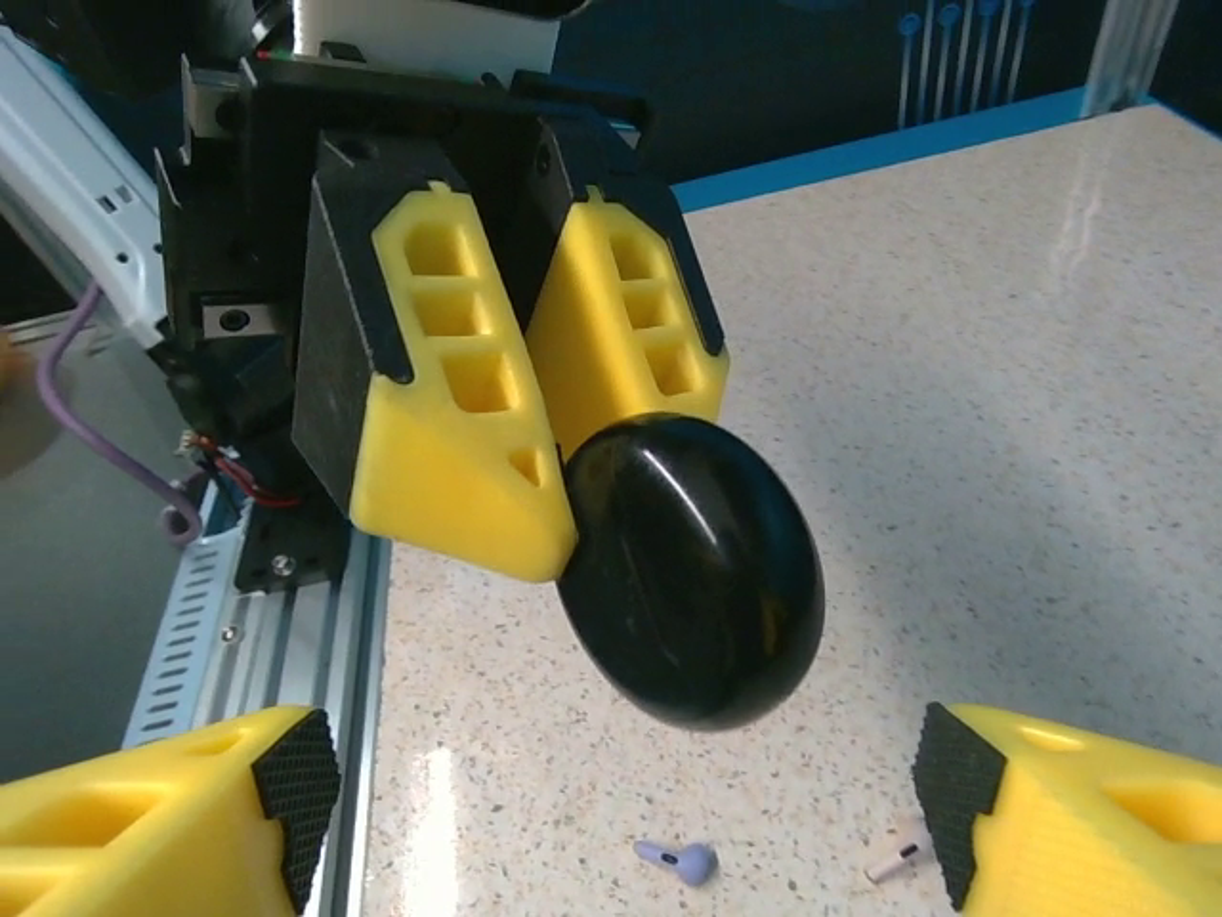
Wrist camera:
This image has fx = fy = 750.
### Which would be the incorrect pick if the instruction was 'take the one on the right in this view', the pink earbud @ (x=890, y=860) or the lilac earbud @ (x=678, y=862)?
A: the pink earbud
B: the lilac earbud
B

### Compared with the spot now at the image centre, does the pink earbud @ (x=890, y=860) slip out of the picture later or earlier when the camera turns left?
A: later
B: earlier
B

